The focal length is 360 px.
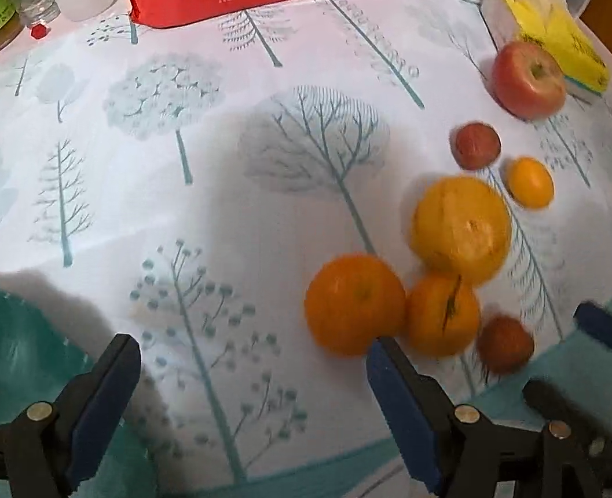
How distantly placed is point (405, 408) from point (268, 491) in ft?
0.327

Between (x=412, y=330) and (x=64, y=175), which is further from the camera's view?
(x=64, y=175)

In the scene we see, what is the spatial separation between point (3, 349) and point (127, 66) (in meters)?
0.220

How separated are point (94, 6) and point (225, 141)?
0.234m

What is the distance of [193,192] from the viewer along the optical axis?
0.622 feet

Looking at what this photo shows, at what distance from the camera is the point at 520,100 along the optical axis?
21.9cm

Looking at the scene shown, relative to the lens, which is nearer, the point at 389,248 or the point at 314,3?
the point at 389,248

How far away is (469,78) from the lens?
0.829ft

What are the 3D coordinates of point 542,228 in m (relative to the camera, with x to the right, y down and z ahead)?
(0.167, -0.014, 0.209)

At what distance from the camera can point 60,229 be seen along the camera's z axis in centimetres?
17.3

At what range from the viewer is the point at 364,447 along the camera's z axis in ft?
0.503

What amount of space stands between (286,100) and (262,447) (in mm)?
204

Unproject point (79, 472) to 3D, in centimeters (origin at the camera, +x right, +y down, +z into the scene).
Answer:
(-4.7, 5.0, 5.4)

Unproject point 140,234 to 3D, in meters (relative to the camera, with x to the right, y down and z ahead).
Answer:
(-0.089, -0.008, 0.178)

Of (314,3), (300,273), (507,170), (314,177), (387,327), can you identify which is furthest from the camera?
(314,3)

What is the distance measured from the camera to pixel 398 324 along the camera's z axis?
0.495ft

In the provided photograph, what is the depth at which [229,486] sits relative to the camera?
0.140 m

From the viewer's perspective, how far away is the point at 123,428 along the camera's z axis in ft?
0.396

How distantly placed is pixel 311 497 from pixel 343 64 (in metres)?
0.274

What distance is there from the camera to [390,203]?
0.200m

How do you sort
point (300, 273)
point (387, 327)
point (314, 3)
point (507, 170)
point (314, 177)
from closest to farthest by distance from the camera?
point (387, 327), point (300, 273), point (314, 177), point (507, 170), point (314, 3)

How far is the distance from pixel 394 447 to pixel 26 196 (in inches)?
10.42

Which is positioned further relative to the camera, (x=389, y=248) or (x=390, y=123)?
(x=390, y=123)
